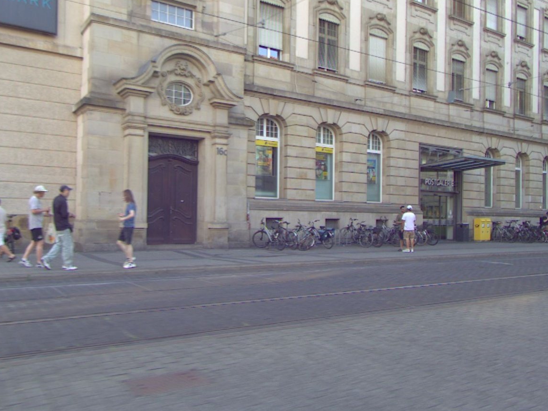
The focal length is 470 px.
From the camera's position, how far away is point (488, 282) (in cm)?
1031

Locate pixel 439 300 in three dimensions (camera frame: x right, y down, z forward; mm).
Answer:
(2698, 1504, 8153)

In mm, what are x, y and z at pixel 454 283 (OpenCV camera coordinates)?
(3572, 1514, 9953)

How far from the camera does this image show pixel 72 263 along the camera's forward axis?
32.3ft

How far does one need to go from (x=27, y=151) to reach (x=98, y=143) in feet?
8.23

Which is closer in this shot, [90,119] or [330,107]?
[90,119]

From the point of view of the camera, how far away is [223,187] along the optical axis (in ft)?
57.7

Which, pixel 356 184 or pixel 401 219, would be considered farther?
pixel 356 184

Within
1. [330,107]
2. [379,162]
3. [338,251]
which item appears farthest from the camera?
[379,162]

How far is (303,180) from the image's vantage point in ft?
70.9

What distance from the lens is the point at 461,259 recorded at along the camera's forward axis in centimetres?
1558

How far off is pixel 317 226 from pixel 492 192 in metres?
16.9

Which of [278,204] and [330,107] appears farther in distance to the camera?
[330,107]

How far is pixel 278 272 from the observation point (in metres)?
11.0

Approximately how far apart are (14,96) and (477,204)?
84.7ft

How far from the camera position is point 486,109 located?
100ft

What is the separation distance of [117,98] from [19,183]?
14.3ft

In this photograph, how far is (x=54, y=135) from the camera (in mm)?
15605

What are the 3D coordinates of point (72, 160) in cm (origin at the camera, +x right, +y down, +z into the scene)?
(-717, -154, 1597)

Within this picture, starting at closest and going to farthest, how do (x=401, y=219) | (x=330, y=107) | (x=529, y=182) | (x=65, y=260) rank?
1. (x=65, y=260)
2. (x=401, y=219)
3. (x=330, y=107)
4. (x=529, y=182)

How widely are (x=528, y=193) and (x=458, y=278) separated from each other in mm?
26048

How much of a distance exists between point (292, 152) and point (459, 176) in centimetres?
1253

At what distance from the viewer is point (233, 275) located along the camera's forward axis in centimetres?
1028
